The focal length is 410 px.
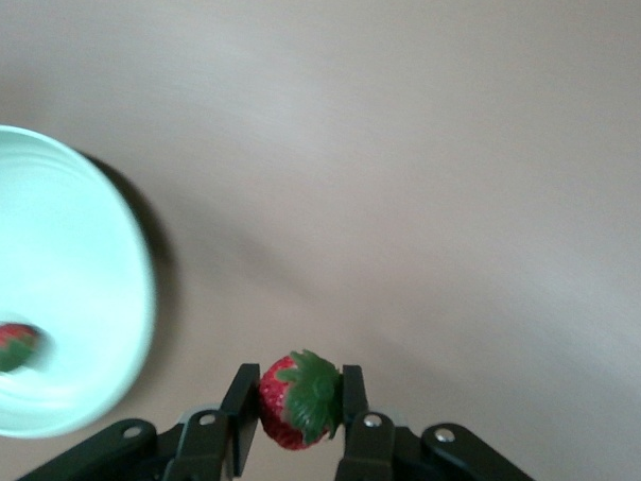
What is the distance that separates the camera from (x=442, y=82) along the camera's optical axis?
0.767 ft

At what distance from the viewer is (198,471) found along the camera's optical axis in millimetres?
87

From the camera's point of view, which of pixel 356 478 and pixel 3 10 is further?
pixel 3 10

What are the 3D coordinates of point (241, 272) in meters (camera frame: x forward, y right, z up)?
(0.260, -0.050, -0.020)

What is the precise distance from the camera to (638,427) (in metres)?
0.231

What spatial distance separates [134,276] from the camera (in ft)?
0.861

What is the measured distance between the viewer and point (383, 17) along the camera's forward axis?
23.6 cm

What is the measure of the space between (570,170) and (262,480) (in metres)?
0.270

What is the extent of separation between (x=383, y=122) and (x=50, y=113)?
0.712ft

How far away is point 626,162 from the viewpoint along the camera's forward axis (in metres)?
0.222

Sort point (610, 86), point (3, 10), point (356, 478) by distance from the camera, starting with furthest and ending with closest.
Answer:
point (3, 10), point (610, 86), point (356, 478)

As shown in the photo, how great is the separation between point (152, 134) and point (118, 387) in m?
0.160

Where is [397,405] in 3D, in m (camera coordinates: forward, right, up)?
(0.251, 0.048, -0.102)

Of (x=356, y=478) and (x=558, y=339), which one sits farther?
(x=558, y=339)

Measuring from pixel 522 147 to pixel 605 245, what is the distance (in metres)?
0.072

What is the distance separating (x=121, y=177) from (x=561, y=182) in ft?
0.877

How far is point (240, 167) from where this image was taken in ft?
0.838

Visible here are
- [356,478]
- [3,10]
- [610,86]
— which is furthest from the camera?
[3,10]

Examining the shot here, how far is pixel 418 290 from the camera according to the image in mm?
244

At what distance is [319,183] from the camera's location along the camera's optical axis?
0.249 m

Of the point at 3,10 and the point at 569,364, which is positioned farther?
the point at 3,10

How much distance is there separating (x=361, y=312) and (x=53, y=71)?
25.1 cm

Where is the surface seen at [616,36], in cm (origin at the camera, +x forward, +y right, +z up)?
(21.9, 15.8, 10.9)
